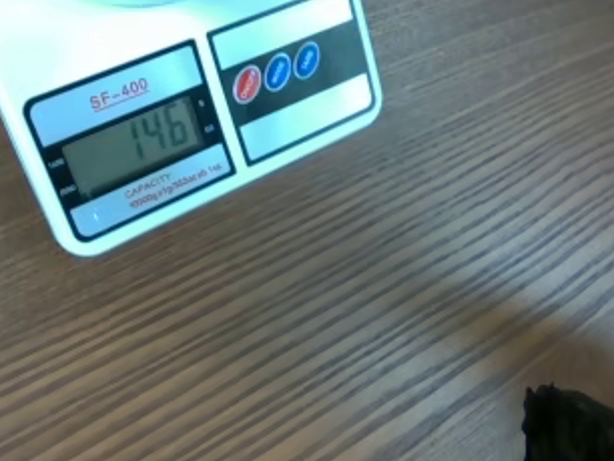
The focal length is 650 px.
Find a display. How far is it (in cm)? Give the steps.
Location: (121, 153)
Opposite edges: (73, 173), (195, 122)
Size in the image = √((195 - 73)² + (173 - 122)²) = 132 px
True size ≈ 5.0 cm
Distance = focal length × true size / size in the image = 650 × 5.0 / 132 = 24.6 cm
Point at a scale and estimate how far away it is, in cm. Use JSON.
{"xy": [173, 87], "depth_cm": 24.3}
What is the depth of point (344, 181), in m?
0.301
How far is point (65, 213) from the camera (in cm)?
23.3
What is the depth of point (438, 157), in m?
0.323
